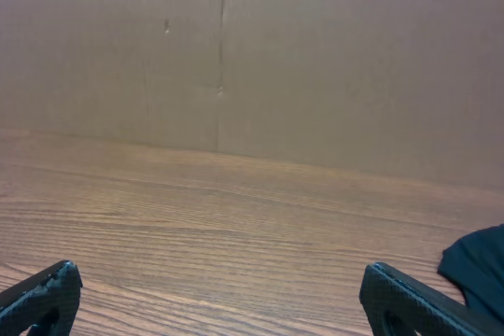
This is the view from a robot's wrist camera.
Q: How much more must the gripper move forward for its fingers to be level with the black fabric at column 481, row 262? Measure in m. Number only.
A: 0.209
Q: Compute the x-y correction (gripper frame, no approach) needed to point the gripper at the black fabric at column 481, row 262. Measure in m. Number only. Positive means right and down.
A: (+0.310, +0.182)
